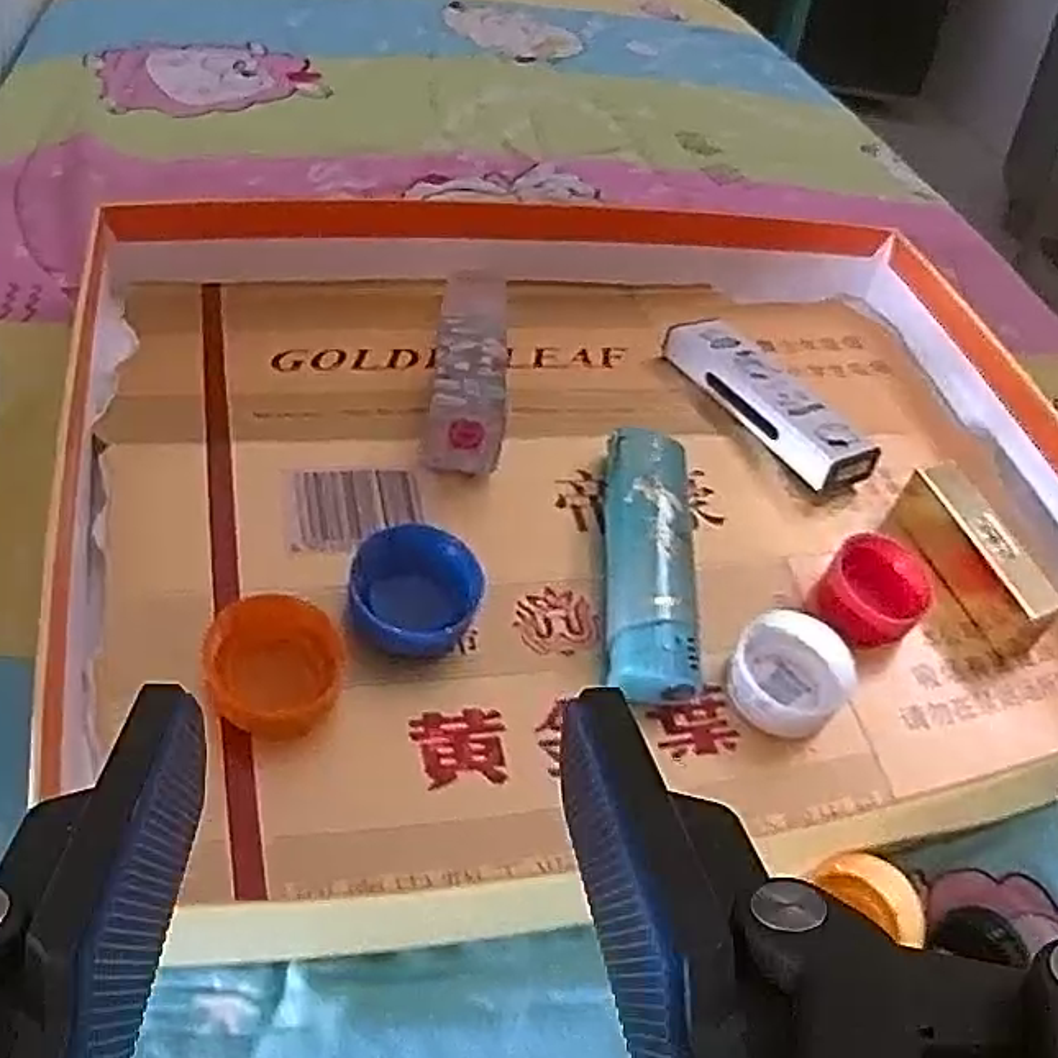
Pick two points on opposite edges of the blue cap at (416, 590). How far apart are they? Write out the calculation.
Physical size ≈ 3.1 cm
Edges: (348, 577), (480, 603)
Size in pixels = √((480 − 348)² + (603 − 577)²) = 135 px
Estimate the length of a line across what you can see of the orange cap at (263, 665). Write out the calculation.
Physical size ≈ 3.1 cm
Edges: (202, 665), (343, 665)
Size in pixels = 343 − 202 = 141 px
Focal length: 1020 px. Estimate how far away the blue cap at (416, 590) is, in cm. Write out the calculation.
Distance = focal length × physical size ÷ size in pixels = 1020 × 3.1 ÷ 135 = 23.4 cm
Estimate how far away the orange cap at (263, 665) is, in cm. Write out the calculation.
Distance = focal length × physical size ÷ size in pixels = 1020 × 3.1 ÷ 141 = 22.4 cm
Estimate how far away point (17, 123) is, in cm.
43.1
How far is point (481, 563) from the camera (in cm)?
23.2
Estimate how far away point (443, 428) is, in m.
0.262
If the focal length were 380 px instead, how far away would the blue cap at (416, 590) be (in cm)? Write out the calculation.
Distance = focal length × physical size ÷ size in pixels = 380 × 3.1 ÷ 135 = 8.7 cm
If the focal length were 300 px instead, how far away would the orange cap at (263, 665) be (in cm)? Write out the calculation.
Distance = focal length × physical size ÷ size in pixels = 300 × 3.1 ÷ 141 = 6.6 cm
